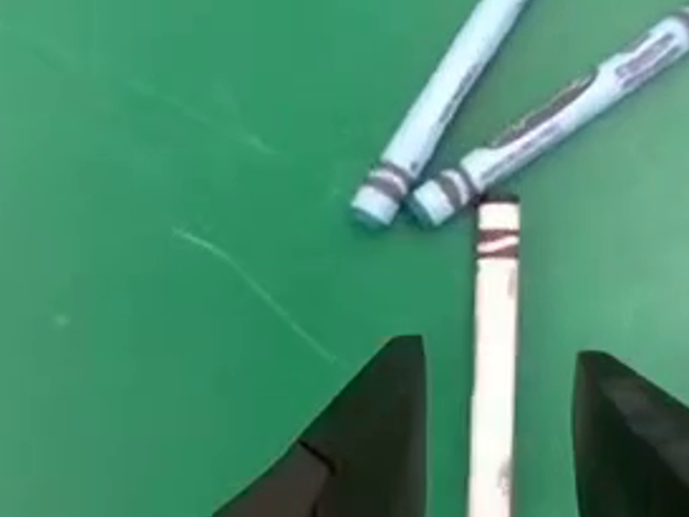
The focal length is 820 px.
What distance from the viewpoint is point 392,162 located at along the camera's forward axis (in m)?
0.168

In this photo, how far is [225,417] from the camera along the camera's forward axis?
177mm

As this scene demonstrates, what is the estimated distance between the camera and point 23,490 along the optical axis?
181 millimetres

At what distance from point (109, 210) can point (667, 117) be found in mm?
123

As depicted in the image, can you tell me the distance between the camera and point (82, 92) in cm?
18.8

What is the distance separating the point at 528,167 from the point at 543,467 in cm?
6.3

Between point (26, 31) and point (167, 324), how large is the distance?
0.245 ft

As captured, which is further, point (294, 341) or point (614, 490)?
point (294, 341)

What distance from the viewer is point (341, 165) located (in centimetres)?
17.8

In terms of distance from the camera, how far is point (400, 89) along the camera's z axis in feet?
0.583

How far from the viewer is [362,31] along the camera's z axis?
181 millimetres

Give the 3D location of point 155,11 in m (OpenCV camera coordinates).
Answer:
(-0.042, -0.056, 0.188)

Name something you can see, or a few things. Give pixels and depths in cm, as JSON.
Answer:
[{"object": "white crayon", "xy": [490, 384], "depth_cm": 16.6}]

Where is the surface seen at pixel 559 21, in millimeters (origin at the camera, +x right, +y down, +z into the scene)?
(47, -52, 174)

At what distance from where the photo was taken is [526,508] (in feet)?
0.550

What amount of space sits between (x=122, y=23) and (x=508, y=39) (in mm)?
87

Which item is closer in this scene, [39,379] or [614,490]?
[614,490]

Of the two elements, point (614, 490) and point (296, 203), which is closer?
point (614, 490)
